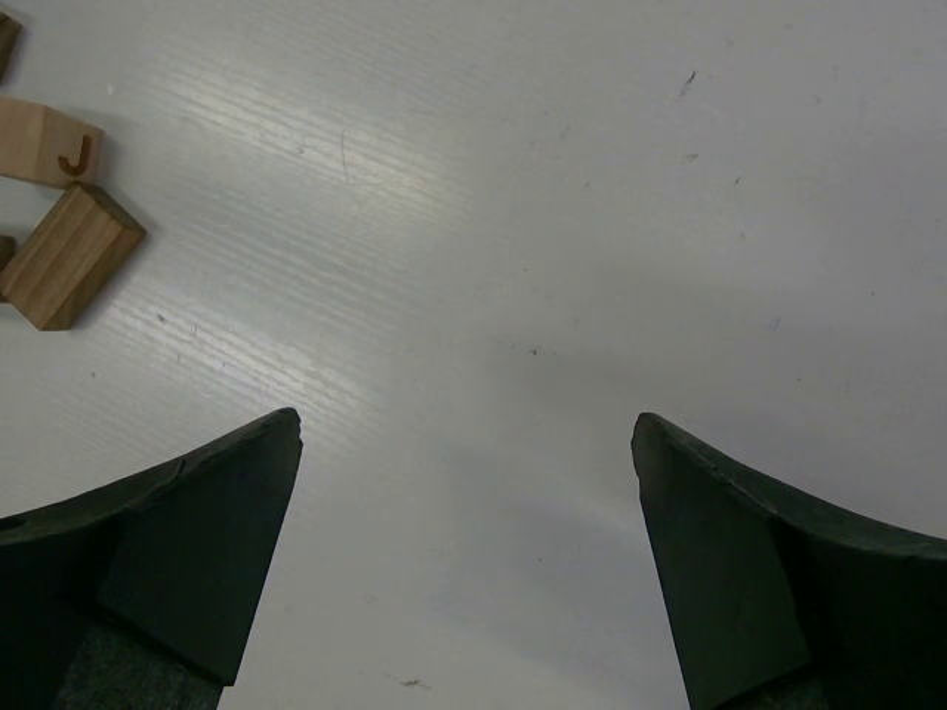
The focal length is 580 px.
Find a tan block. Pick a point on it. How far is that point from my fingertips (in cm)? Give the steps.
Where the fingertips would meet: at (464, 424), depth ≈ 14.9 cm
Tan block: at (86, 235), depth ≈ 23.9 cm
Ahead = object depth - fingertip depth = 23.9 - 14.9 = 9.0 cm
Right of the fingertips ≈ -16.0 cm
Down from the fingertips ≈ -6.7 cm
Total distance = sqrt(ahead^2 + right^2 + down^2) = sqrt(9.0^2 + (-16.0)^2 + (-6.7)^2) = 19.5 cm
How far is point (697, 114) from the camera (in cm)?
22.8
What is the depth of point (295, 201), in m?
0.244
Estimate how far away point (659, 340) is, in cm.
23.5
